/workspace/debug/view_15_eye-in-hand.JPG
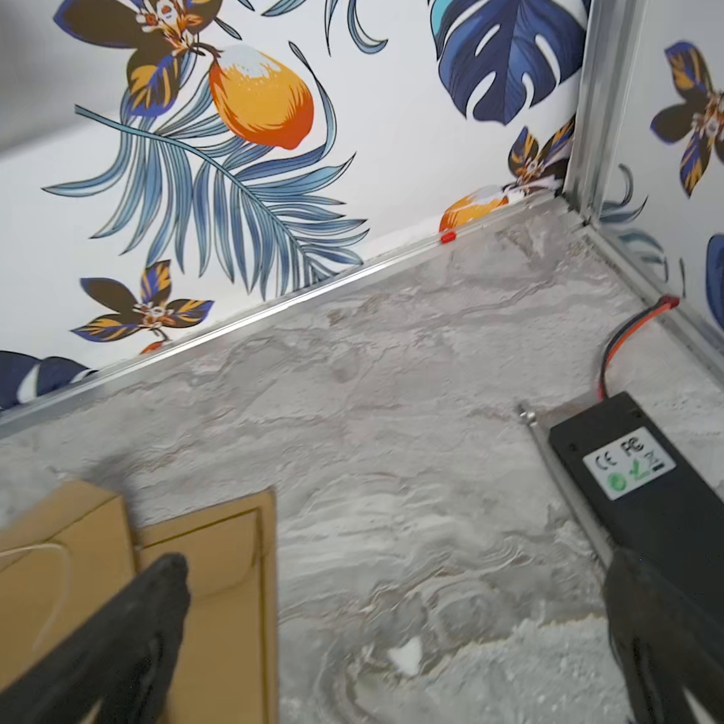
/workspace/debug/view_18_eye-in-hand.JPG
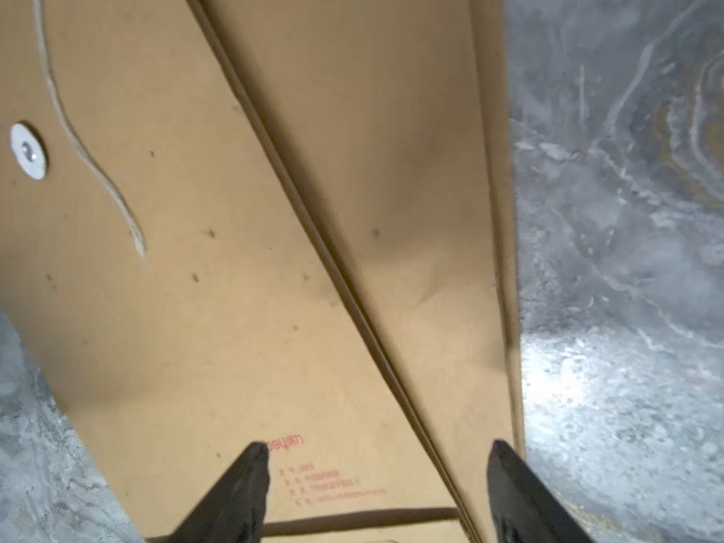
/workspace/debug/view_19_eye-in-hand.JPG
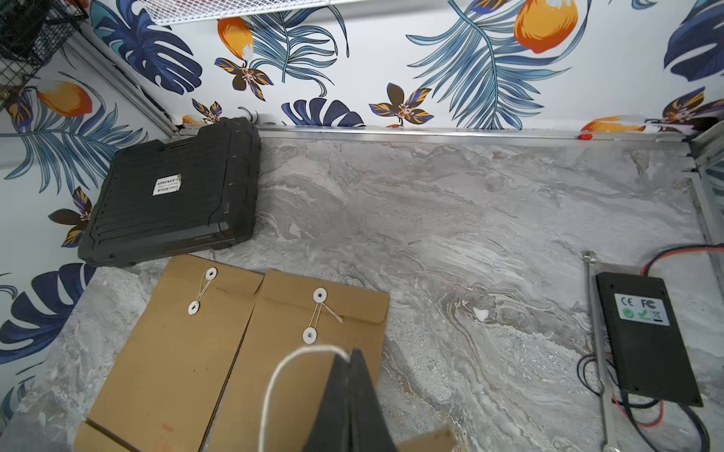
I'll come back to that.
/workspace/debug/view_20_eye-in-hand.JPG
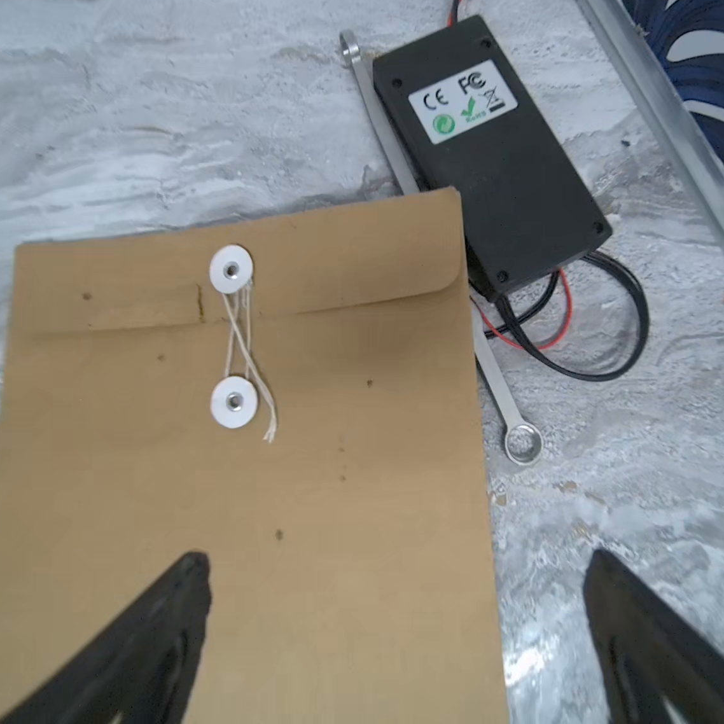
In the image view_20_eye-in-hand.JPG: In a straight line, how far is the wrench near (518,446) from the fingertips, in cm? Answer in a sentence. The straight-line distance between the gripper tips and the wrench near (518,446) is 13.8 centimeters.
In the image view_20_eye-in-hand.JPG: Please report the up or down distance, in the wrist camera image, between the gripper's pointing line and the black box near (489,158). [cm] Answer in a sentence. The up/down move of the end effector in its own frame that lines it up with the black box near (489,158) is 6.5 centimeters up.
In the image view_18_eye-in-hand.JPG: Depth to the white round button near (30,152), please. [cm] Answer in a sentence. The camera is separated from the white round button near (30,152) by 17.4 centimeters.
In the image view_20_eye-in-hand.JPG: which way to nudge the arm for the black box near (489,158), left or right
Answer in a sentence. Compared with the jaws, the black box near (489,158) is off to the right.
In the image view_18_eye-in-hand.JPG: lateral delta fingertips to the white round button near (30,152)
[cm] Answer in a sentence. The left-right offset of the white round button near (30,152) with respect to the end effector is 17.6 centimeters to the left.
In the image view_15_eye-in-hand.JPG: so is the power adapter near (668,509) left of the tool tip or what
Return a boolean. false
